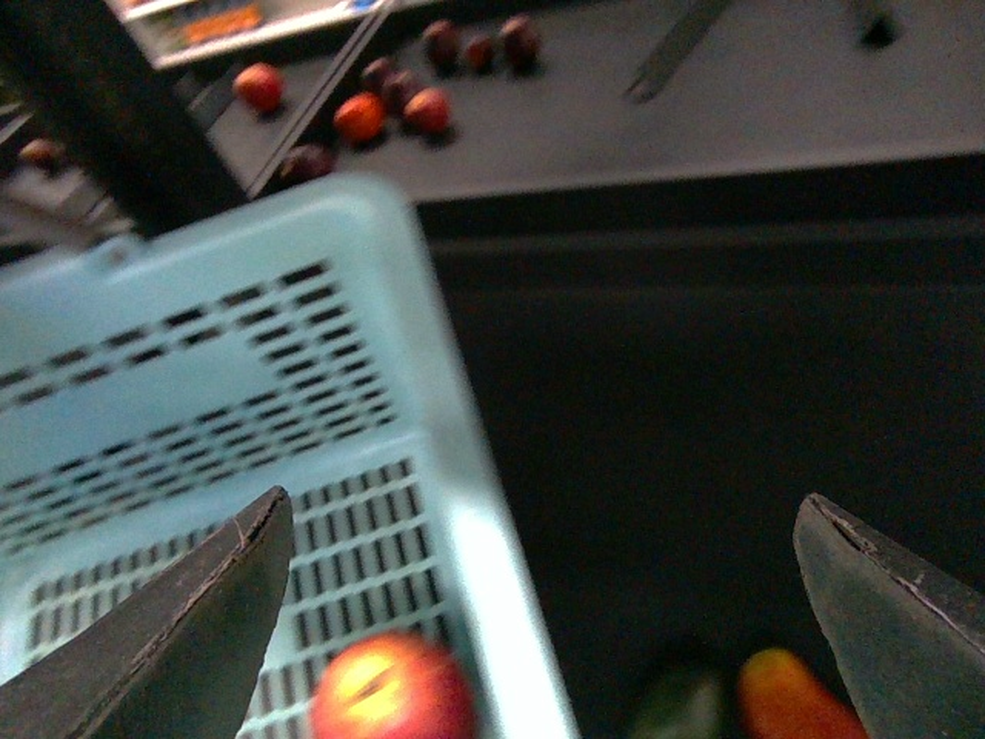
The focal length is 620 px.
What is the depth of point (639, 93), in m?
0.962
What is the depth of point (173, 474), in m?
0.368
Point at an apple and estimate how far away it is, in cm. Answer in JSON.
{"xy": [391, 692], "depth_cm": 26.4}
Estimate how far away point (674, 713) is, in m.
0.410
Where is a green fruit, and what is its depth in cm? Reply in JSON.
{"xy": [676, 708], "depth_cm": 41.2}
